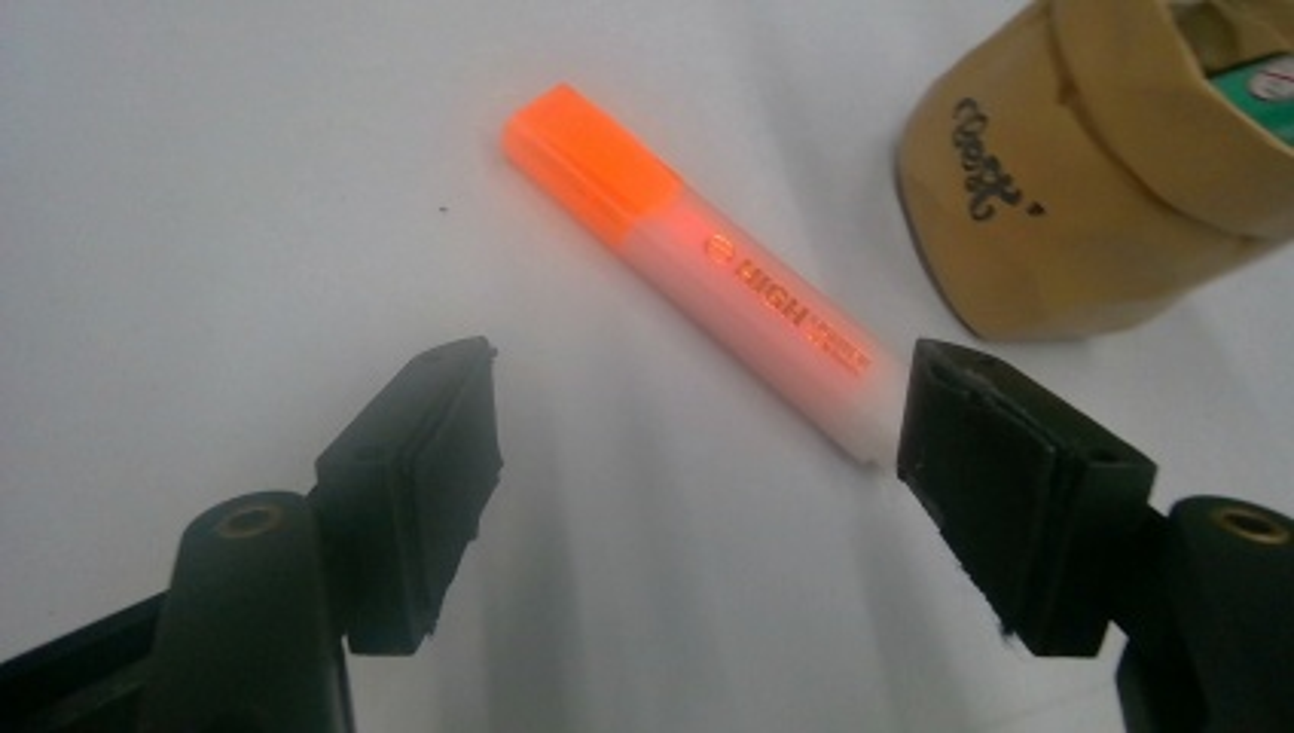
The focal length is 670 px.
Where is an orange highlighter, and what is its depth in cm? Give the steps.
Location: (767, 313)
Opposite edges: (685, 310), (749, 235)
Span in the image = sqrt((749 - 685)^2 + (310 - 235)^2) = 99 px
Physical span: about 2.3 cm
Depth = focal length * physical span / span in the image = 670 * 2.3 / 99 = 15.6 cm
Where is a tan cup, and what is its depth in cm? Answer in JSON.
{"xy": [1097, 184], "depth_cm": 13.5}
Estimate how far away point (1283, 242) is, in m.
0.133
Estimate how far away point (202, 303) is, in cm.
13.3
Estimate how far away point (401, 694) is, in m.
0.115
